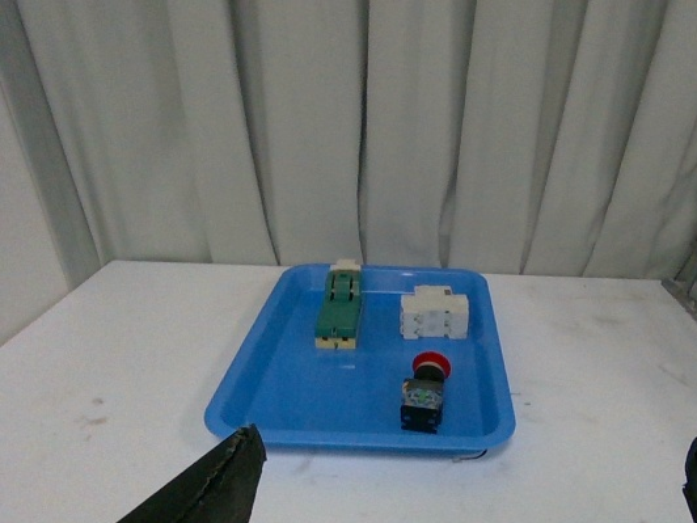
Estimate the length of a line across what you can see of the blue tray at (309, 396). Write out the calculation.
Actual size ≈ 26.1 cm
Edges: (239, 352), (503, 364)
Size in the image = √((503 - 239)² + (364 - 352)²) = 264 px
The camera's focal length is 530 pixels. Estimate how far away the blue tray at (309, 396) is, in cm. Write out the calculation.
Distance = focal length · actual size / size in the image = 530 · 26.1 / 264 = 52.4 cm
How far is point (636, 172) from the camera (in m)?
0.65
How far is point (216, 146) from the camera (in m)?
0.64
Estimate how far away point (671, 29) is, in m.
0.56
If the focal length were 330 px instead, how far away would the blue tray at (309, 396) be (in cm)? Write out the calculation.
Distance = focal length · actual size / size in the image = 330 · 26.1 / 264 = 32.6 cm
